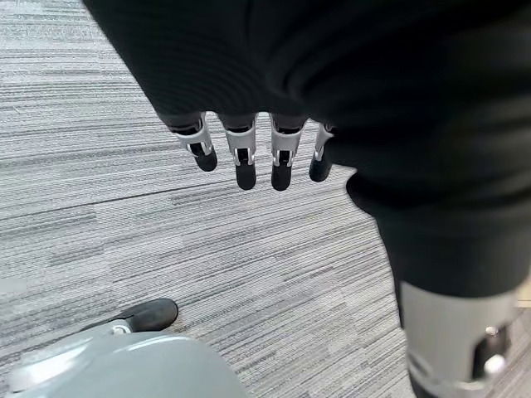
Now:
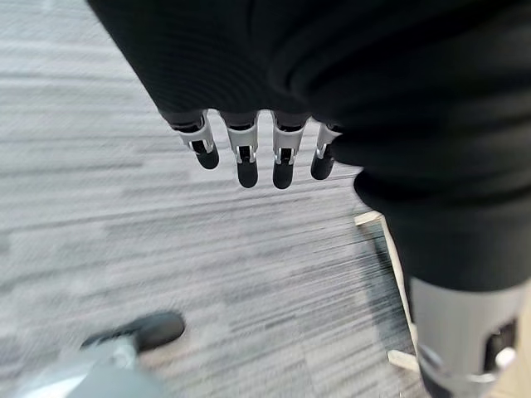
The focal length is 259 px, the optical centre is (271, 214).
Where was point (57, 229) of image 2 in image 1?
[131, 200]
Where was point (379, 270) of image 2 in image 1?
hidden
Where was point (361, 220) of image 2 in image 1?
hidden
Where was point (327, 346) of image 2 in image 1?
[362, 290]
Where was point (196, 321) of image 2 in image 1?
[255, 272]
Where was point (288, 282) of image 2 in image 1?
[324, 237]
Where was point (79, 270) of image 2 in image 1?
[153, 234]
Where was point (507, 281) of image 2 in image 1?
on the gripper
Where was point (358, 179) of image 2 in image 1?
on the gripper
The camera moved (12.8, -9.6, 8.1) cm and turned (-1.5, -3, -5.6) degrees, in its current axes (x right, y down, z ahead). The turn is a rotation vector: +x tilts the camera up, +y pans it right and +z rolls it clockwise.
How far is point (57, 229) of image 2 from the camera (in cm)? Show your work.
In image 1: (131, 200)
Lens distortion: small
With the camera's turn undone = (131, 200) rotated by (1.5, 3, 5.6) degrees = (150, 181)
Parallax in x = 150 - 57 = 93 px
Pixels from centre = 150 - 271 = -121 px
Depth = (focal length · move right - pixels from centre · move ahead) / parallax = (259 · 12.8 - (-121) · 8.1) / 93 = (3315.2 - (-980.1)) / 93 = 4295.3 / 93 = 46.2 cm
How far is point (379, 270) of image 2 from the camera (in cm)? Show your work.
In image 1: hidden, so can't triangulate
Estimated depth ≈ 68.6 cm
